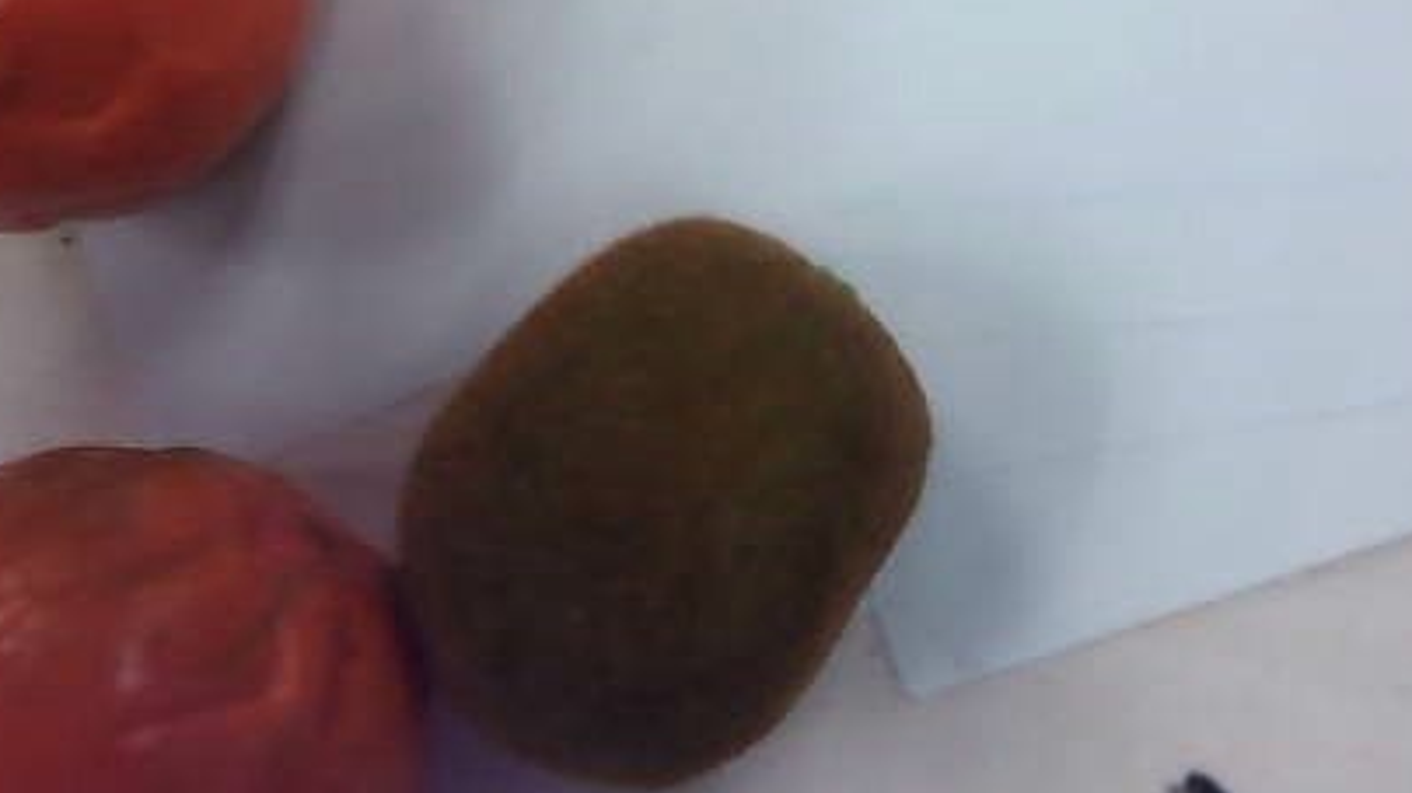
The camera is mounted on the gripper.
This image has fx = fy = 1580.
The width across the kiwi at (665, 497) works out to 0.069 m.
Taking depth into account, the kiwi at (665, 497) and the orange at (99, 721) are 0.065 m apart.
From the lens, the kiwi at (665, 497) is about 0.183 m away.
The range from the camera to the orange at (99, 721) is 0.170 m.
